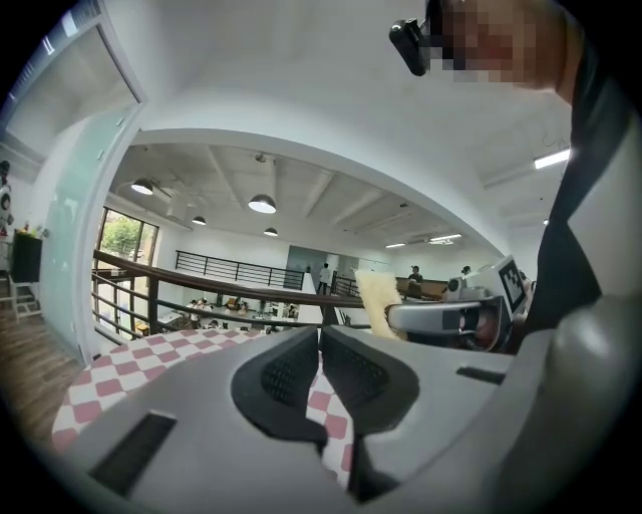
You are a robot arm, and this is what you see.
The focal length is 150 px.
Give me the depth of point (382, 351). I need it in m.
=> 0.06
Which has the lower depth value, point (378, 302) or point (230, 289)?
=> point (378, 302)
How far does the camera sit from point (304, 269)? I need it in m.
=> 6.51
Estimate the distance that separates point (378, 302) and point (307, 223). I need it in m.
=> 6.40
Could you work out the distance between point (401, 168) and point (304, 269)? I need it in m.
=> 5.60
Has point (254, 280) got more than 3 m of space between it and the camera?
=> yes
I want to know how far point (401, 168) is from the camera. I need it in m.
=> 1.37
